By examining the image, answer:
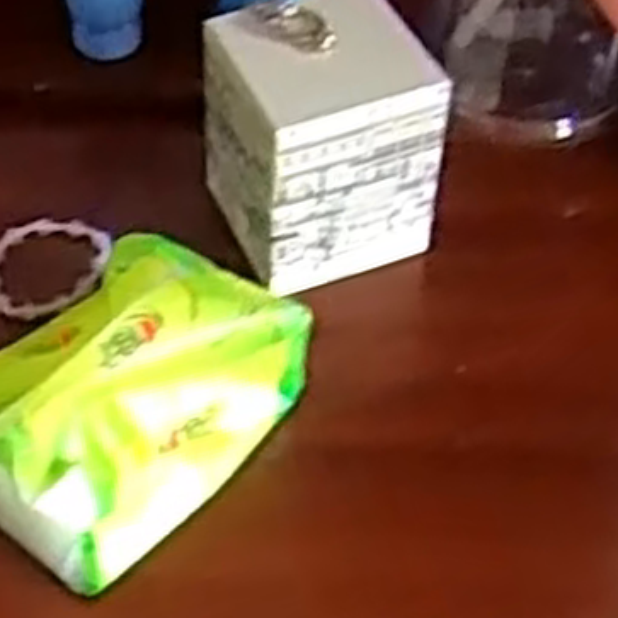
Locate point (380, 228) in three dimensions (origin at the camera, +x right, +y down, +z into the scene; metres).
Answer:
(0.032, -0.037, 0.594)

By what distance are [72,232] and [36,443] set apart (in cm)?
17.1

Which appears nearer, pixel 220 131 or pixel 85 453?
pixel 85 453

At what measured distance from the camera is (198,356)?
503 millimetres

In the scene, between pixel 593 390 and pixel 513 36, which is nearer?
pixel 593 390

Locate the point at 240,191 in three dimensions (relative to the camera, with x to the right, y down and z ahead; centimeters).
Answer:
(-3.1, -5.4, 59.1)

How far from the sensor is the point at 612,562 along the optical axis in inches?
20.60

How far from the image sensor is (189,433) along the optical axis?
1.714 ft

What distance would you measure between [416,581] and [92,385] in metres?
0.149

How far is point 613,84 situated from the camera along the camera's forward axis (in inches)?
24.85

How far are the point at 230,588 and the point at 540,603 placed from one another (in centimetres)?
11.8

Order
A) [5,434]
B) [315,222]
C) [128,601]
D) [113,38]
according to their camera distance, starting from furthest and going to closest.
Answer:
[113,38] > [315,222] > [128,601] > [5,434]

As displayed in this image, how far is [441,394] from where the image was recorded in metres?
0.576

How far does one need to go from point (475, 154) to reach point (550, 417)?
0.153 m

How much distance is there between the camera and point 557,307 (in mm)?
612

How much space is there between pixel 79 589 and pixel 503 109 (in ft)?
1.035

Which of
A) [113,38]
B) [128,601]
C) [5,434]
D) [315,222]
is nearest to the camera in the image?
[5,434]

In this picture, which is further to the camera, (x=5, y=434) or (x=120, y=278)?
(x=120, y=278)

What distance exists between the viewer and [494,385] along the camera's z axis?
58.2 cm

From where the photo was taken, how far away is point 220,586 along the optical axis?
0.517m

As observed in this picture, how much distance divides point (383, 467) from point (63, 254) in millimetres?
184

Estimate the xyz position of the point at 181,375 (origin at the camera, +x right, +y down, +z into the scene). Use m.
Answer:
(-0.050, 0.026, 0.505)

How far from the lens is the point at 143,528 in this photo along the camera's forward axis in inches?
20.32
